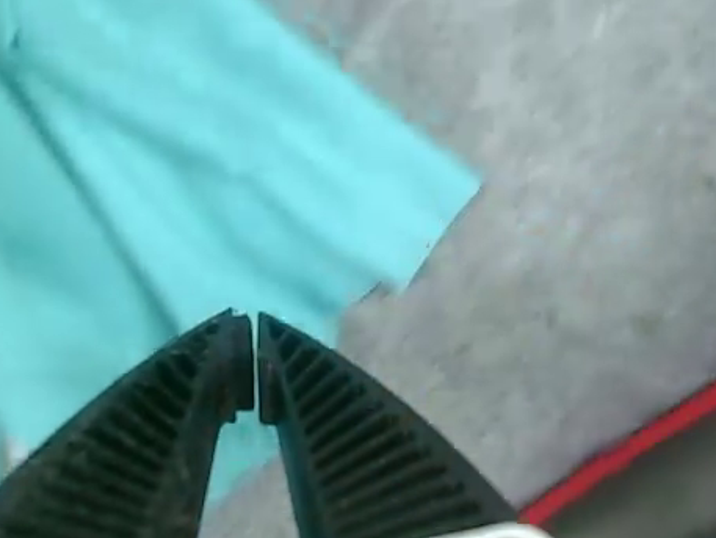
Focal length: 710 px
### Tell me if the surface at column 8, row 170 is nearer to the camera than 0.07 m. (Y/N)
N.

### Tell me if the surface at column 519, row 151 is nearer to the camera than 0.12 m. (Y/N)
N.

### Tell me if the surface at column 72, row 476 is nearer to the camera than 0.15 m. (Y/N)
Y.

### Tell me if the surface at column 348, row 339 is nearer to the camera than 0.3 m. (Y/N)
Y.

### Tell me if the surface at column 461, row 364 is nearer to the camera than 0.5 m. (Y/N)
Y.

